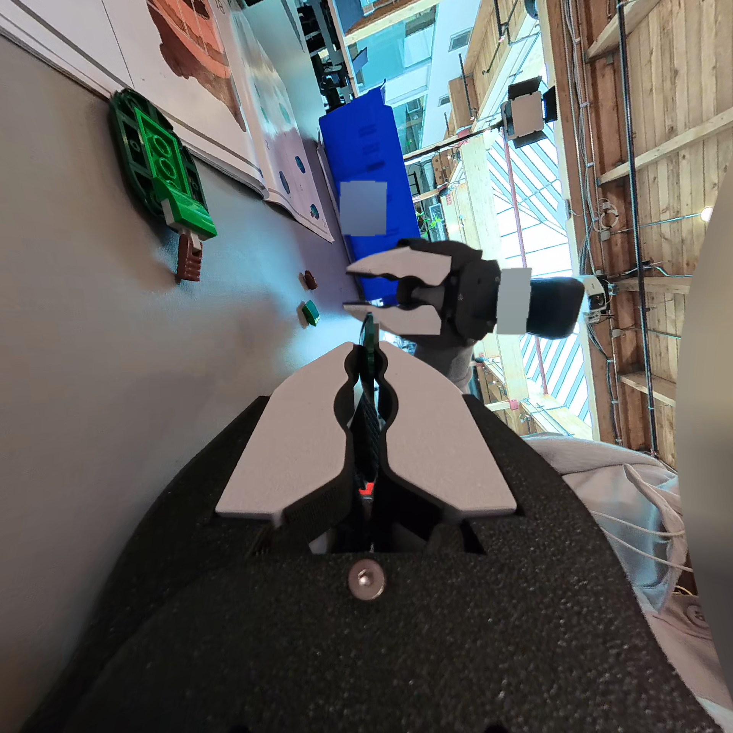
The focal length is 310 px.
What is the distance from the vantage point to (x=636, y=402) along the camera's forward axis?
3980 millimetres

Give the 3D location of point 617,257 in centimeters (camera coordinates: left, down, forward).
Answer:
(-295.6, -128.4, 362.2)

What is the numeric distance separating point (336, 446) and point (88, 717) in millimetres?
53

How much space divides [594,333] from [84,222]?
15.824 ft

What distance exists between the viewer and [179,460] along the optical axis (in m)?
0.09

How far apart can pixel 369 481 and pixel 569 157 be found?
459.4cm

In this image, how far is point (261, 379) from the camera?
145mm

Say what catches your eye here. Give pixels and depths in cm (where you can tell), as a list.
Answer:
- thin dark green lego plate (369, 335): 12.7 cm
- blue bin (369, 174)

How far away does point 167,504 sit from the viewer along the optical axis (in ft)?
0.21

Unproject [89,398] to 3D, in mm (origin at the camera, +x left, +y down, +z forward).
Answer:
(64, 7, 71)

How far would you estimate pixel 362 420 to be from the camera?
47.2cm

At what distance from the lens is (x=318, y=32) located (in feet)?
8.21

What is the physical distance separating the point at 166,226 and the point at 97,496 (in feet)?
0.29

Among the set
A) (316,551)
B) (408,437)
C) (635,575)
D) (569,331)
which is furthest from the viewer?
(635,575)

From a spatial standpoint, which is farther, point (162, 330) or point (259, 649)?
point (162, 330)

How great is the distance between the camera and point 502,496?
66 mm

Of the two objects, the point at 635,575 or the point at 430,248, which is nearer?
the point at 430,248

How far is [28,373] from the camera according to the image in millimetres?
61
